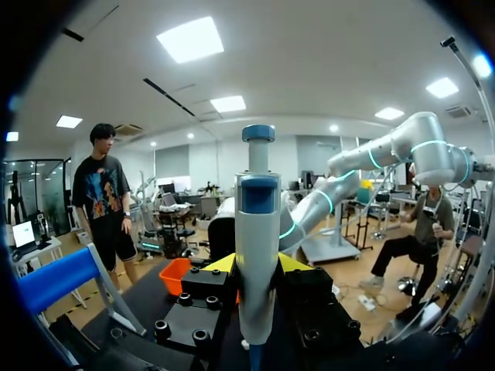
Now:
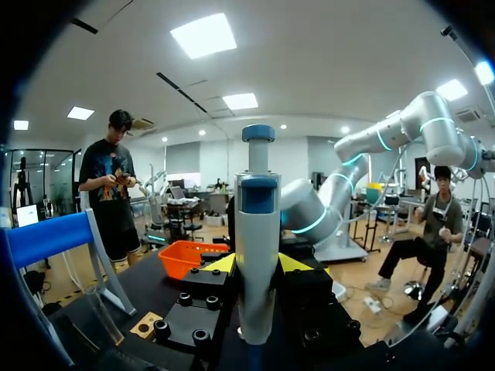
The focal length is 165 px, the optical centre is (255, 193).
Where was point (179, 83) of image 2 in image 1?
[166, 88]
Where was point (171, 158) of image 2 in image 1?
[160, 162]
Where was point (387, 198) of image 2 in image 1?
[377, 195]
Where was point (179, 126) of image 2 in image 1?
[168, 130]
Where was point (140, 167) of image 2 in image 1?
[130, 174]
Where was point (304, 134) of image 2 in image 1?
[292, 134]
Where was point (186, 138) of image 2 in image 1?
[175, 142]
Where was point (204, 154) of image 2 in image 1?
[193, 157]
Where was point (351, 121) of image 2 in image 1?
[340, 119]
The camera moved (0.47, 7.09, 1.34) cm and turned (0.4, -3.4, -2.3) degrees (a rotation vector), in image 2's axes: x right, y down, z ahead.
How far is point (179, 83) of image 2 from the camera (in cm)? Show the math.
Match in image 1: (166, 88)
Lens distortion: too large to triangulate
Depth by eye: about 191.9 cm
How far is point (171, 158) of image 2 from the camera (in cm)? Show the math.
Match in image 1: (160, 162)
Lens distortion: too large to triangulate
Depth by eye: about 568.6 cm
